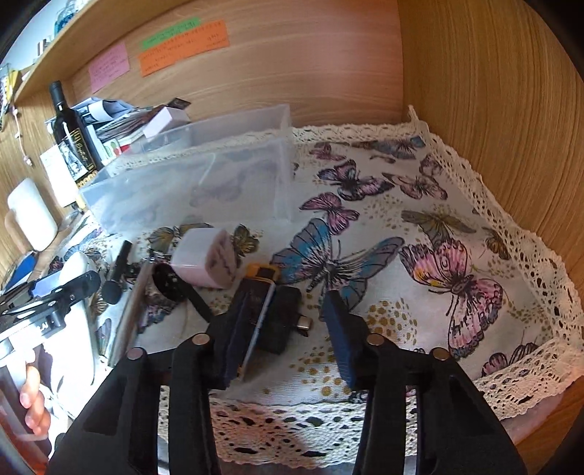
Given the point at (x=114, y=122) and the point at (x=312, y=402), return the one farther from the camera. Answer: The point at (x=114, y=122)
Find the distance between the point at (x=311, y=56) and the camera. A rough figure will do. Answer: ~293 millimeters
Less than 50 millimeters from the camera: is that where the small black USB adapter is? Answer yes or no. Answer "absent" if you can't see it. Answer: No
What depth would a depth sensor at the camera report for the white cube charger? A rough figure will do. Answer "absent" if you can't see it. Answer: ~127 millimeters
